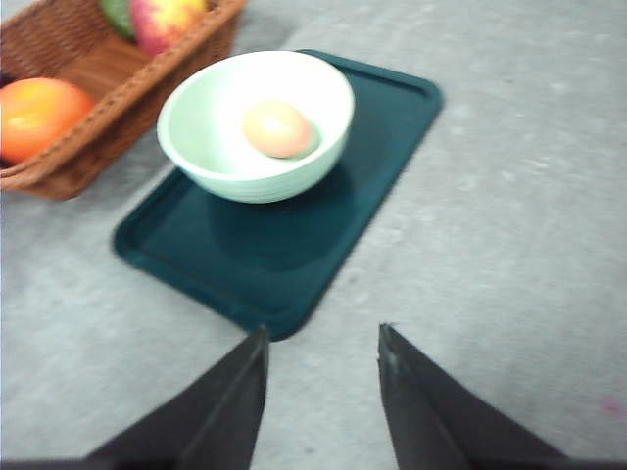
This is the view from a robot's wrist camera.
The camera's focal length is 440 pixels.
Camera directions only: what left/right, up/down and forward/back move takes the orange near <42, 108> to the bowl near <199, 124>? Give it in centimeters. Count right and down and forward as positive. 11.2, 0.9, 1.2
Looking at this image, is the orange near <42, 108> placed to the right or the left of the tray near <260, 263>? left
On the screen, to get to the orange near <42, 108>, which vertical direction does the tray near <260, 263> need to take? up
